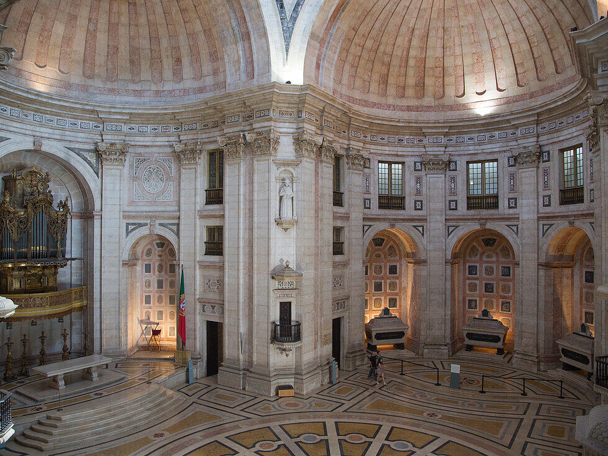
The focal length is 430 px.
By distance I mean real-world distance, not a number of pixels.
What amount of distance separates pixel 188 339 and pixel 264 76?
43.5 ft

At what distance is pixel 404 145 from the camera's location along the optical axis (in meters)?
24.8

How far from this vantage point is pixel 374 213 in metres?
24.3

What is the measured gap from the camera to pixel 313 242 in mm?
19713

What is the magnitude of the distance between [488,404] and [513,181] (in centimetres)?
1195

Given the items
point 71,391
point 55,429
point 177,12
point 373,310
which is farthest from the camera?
point 373,310

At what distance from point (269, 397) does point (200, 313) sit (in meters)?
5.68

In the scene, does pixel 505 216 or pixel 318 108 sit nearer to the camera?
pixel 318 108

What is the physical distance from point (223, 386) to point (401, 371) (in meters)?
8.76

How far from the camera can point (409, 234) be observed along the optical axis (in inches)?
982

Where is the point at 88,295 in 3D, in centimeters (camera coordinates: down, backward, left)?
(342, -2166, 1099)

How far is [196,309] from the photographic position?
2132 centimetres

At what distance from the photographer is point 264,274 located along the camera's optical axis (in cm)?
1902

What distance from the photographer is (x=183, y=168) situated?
21961 millimetres

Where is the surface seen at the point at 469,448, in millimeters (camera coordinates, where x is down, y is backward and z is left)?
(7129, -13991, -5353)

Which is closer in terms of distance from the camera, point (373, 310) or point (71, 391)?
point (71, 391)

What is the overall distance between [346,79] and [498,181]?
33.2 feet

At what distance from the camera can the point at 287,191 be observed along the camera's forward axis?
61.9ft

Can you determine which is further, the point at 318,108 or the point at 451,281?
the point at 451,281

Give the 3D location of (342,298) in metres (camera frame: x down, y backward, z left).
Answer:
(3.66, -22.19, -1.99)

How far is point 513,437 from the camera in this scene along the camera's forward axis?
48.7 ft

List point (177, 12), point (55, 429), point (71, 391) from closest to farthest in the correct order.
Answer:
point (55, 429)
point (71, 391)
point (177, 12)

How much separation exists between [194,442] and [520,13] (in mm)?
24223
